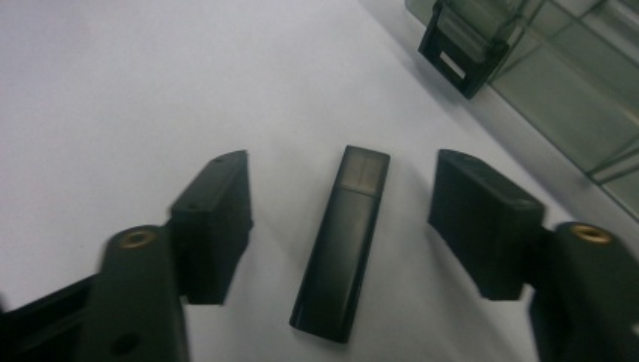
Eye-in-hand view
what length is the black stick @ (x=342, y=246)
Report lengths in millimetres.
60 millimetres
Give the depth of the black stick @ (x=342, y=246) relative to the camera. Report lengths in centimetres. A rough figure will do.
10 centimetres
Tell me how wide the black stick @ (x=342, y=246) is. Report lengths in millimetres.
16 millimetres
